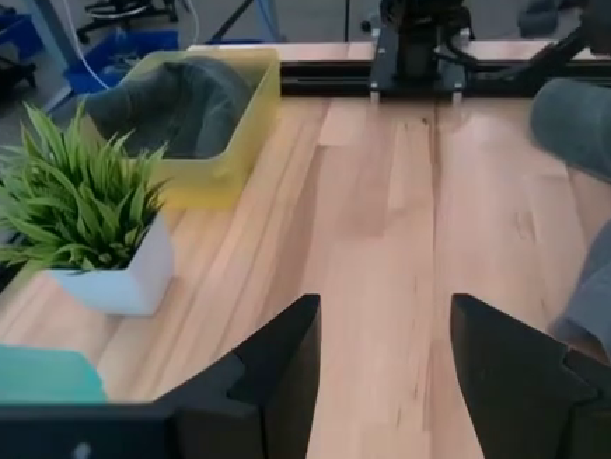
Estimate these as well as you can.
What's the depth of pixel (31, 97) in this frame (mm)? 2938
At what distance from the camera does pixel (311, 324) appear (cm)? 9.0
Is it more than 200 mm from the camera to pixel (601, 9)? yep
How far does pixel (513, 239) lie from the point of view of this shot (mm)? 402
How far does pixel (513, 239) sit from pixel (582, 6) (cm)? 20.1
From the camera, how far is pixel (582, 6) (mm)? 352
